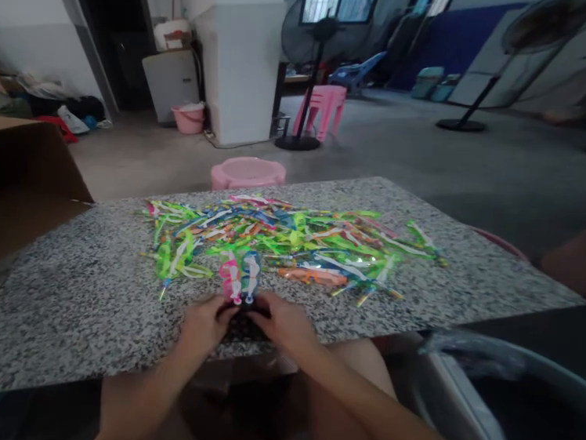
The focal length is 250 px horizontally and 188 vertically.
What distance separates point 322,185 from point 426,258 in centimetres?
42.2

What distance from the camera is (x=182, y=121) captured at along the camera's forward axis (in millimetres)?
2407

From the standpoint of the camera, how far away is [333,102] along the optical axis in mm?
2390

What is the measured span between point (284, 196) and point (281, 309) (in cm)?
52.6

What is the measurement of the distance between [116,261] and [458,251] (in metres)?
0.803

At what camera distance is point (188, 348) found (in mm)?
323

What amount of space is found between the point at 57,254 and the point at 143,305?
0.987 feet

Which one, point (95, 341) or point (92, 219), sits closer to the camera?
point (95, 341)

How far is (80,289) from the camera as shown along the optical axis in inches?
16.47

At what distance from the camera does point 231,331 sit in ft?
1.402

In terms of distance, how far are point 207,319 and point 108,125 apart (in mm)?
3673

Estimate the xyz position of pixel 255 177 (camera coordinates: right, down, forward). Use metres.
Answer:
(-0.162, -0.249, 1.080)

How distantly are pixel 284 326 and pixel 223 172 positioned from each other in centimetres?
89.1

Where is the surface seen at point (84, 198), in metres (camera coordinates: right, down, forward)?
(-0.624, -0.085, 0.614)

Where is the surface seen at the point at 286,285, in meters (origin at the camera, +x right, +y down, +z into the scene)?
(-0.018, 0.178, 0.531)

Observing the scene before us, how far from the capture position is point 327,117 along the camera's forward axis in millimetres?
2471

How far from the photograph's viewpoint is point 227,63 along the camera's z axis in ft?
5.784

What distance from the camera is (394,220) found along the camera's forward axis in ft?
2.591

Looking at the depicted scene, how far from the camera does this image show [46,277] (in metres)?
0.421
